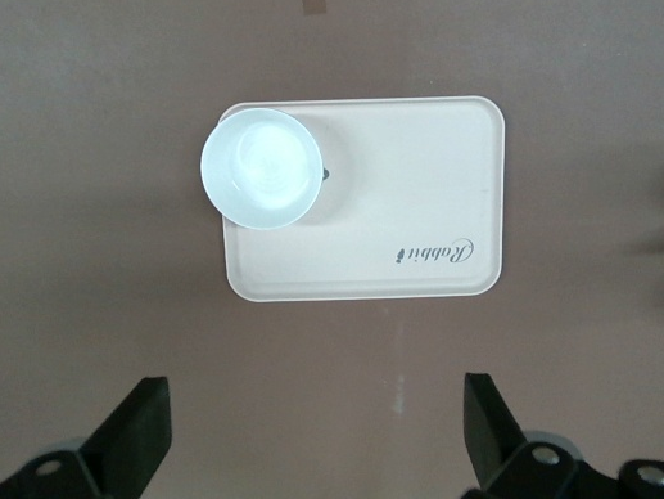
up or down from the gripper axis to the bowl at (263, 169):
up
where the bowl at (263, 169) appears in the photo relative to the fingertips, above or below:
above
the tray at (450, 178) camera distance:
54.4cm
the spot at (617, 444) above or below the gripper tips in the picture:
below
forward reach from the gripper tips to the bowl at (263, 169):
36.8cm
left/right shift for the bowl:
left 8.2cm
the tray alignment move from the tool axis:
right 11.8cm and up 4.8cm
